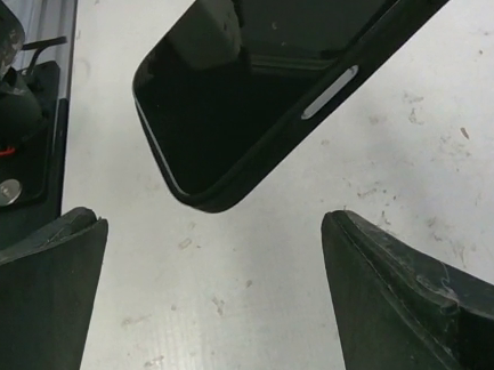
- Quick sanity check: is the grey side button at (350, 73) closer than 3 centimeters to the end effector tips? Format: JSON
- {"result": false}
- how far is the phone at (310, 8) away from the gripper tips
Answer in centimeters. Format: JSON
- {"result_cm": 6.7}
